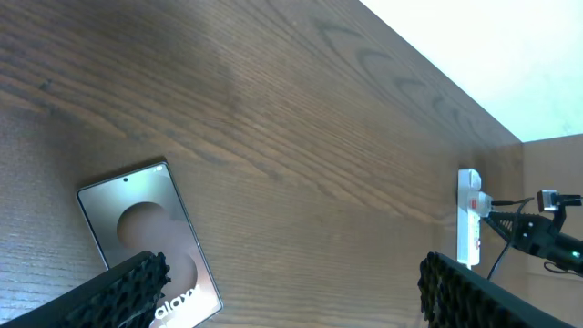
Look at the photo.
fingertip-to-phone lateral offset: Left: 0.147 metres.
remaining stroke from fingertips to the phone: 0.154 metres.
